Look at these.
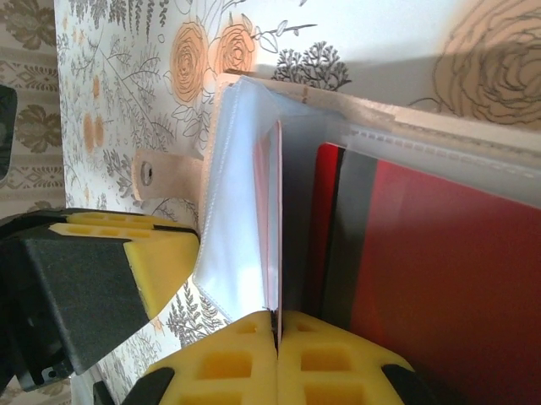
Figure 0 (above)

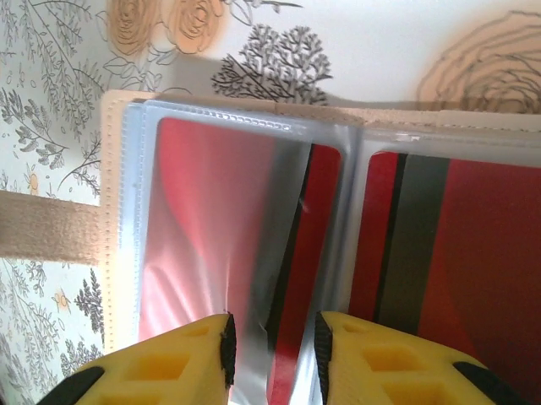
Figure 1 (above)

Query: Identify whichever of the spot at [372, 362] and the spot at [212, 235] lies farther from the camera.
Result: spot at [212, 235]
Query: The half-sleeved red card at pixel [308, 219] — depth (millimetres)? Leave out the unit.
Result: 87
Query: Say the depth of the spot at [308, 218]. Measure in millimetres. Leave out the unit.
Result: 87
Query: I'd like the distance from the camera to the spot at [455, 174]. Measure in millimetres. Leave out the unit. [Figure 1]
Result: 69
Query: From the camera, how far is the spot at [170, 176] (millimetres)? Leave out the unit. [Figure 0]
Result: 149
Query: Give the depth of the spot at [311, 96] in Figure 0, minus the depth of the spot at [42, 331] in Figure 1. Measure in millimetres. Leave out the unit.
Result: -122
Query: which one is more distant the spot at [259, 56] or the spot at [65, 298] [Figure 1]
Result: spot at [65, 298]
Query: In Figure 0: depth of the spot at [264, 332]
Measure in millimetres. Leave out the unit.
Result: 77
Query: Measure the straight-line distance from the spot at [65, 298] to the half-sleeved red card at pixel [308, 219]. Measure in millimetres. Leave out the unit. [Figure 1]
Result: 187
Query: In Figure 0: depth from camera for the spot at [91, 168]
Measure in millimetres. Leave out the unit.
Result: 332
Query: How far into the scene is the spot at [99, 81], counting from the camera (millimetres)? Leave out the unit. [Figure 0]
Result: 285
